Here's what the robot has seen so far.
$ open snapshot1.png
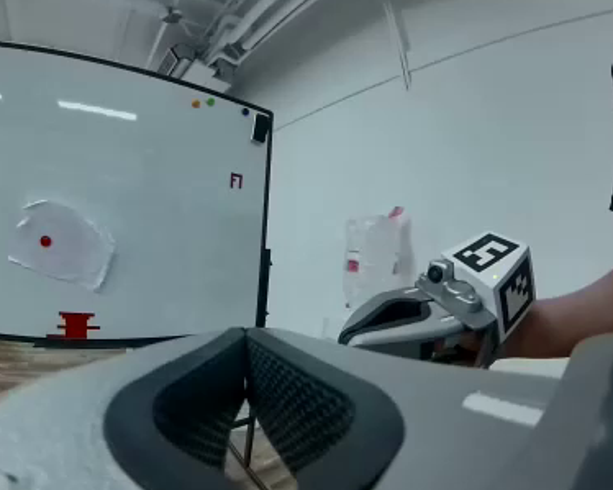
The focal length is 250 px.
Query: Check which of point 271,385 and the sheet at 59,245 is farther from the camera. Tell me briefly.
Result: the sheet at 59,245
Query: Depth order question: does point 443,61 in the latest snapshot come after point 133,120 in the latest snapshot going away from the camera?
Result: Yes.
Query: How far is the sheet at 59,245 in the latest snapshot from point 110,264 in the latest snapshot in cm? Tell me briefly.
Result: Best guess: 16.5 cm.
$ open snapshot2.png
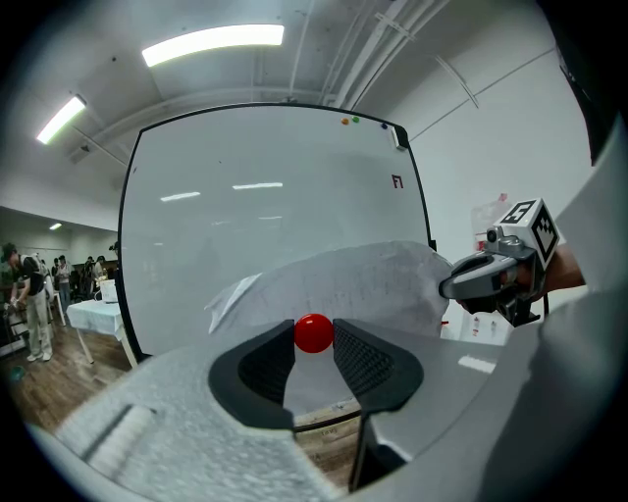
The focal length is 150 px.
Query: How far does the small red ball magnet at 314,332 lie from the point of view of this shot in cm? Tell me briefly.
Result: Around 9.6 cm.
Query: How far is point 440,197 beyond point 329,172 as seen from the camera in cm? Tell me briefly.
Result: 54.5 cm farther.
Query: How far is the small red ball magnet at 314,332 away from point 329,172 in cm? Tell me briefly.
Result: Around 49.2 cm.
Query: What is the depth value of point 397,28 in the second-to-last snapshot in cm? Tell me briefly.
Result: 124.6 cm.
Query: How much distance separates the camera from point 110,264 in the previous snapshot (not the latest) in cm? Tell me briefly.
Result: Roughly 59.9 cm from the viewpoint.
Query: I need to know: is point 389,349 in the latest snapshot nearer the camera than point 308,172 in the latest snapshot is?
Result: Yes.
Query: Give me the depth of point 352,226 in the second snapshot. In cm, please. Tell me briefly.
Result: 47.5 cm.
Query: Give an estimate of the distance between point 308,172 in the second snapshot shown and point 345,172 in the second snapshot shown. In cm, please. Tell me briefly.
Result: Best guess: 13.4 cm.
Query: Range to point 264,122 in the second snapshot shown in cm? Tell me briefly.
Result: It's roughly 42.1 cm from the lens.
